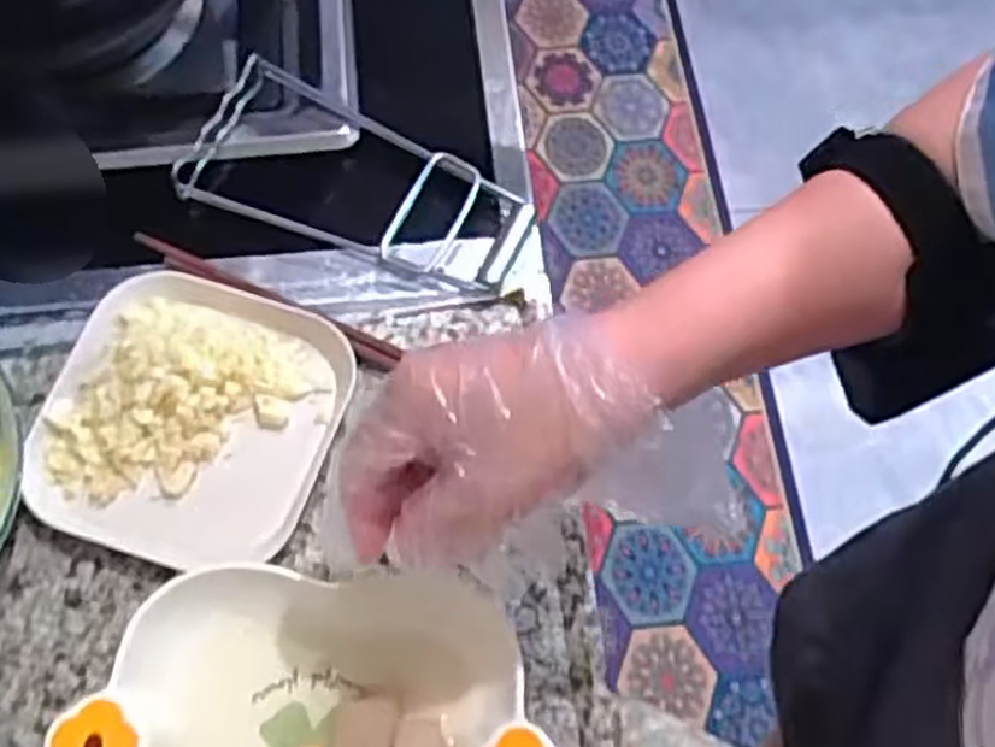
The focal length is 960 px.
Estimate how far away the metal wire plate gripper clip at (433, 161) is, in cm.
52.1
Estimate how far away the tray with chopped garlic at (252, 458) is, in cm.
46.2
